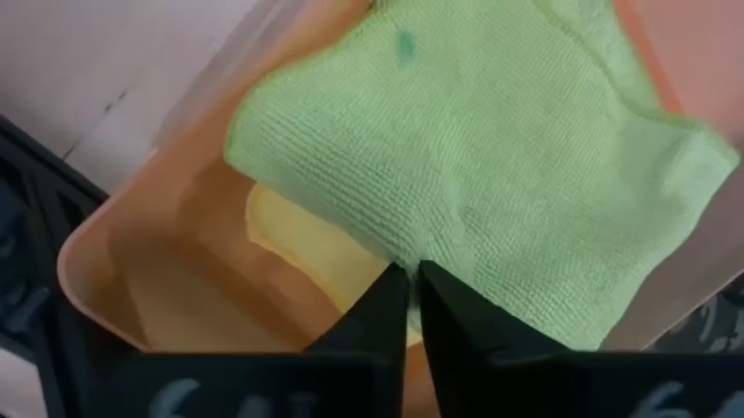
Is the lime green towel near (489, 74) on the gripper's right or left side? To reach the lime green towel, the hand has to go right.
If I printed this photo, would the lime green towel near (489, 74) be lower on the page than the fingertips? No.
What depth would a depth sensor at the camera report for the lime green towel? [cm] From the viewpoint of this photo, the lime green towel is 14.5 cm away.
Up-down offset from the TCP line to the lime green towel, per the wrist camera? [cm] Viewed through the wrist-mounted camera, the lime green towel is displaced vertically from the gripper's boresight by 5.6 cm up.
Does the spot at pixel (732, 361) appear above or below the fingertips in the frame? In the frame, the spot at pixel (732, 361) is below the fingertips.
